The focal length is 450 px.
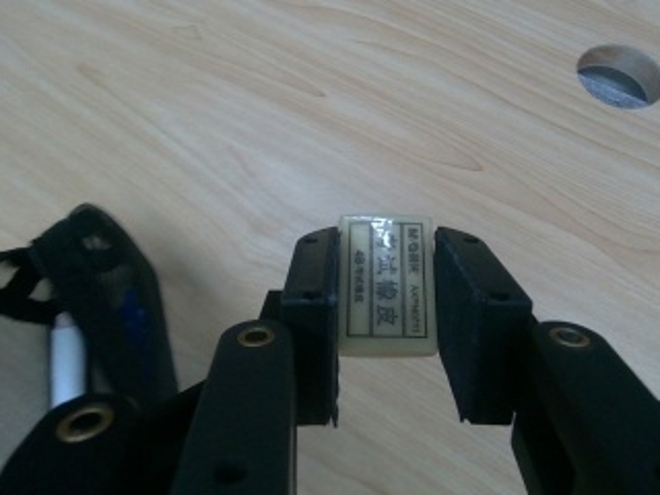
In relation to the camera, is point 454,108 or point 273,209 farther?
point 454,108

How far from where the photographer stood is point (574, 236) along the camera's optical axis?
0.217 meters

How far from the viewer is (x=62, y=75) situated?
0.900ft

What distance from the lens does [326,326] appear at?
0.257 feet

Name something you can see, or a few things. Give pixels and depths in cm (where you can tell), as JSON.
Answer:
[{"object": "pencil case", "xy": [60, 310]}, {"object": "small cream eraser", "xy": [384, 289], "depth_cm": 10.4}]

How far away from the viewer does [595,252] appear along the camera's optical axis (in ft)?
0.701

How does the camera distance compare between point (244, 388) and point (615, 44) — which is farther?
point (615, 44)

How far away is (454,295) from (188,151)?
0.199 m

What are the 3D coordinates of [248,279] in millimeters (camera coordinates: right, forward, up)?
(-39, 215, -15)

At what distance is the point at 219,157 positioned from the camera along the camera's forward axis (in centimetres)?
24.5

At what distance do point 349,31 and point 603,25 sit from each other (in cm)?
15.9

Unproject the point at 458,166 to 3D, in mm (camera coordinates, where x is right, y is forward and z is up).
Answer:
(69, 237, 43)

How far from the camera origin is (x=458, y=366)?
8.3 cm

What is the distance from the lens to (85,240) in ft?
0.519

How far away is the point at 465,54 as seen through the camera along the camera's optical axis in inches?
10.58

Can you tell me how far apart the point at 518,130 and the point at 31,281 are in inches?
9.83

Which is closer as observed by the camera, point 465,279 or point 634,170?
point 465,279

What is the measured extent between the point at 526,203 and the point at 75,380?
228 millimetres
